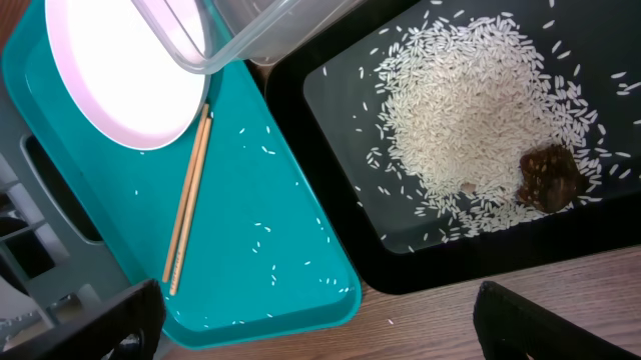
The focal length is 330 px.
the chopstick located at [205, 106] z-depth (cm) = 28.9
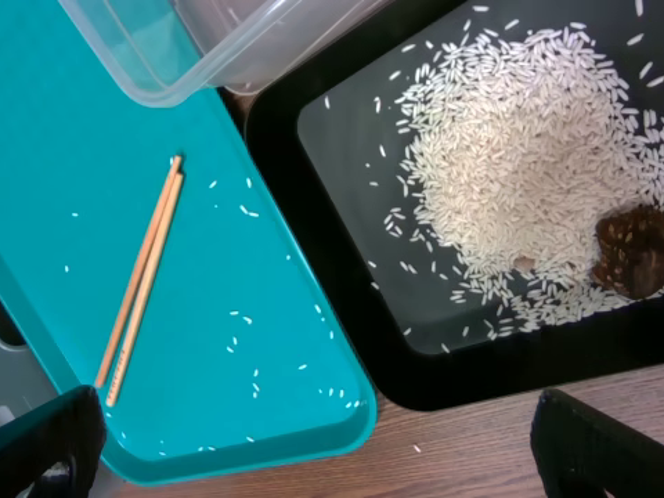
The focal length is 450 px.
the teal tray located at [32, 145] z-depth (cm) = 33.9
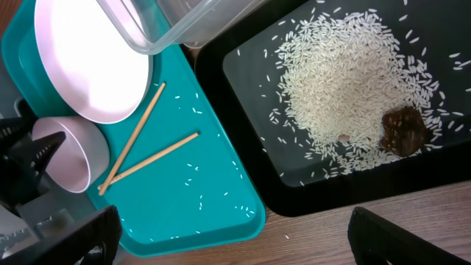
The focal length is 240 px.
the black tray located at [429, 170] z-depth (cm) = 20.8
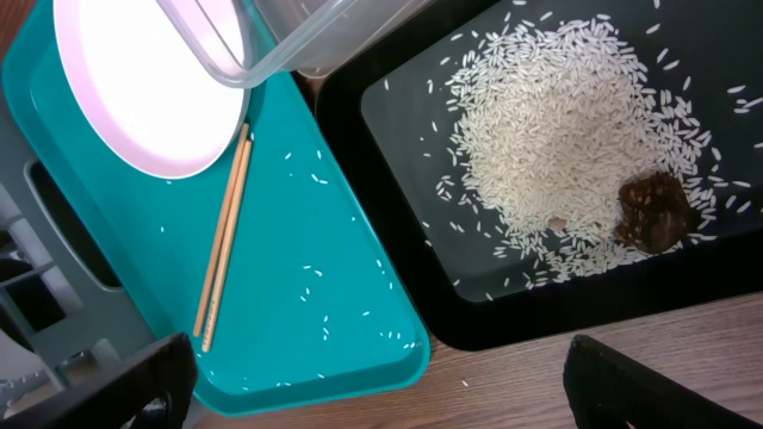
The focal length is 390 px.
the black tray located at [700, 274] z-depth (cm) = 20.7
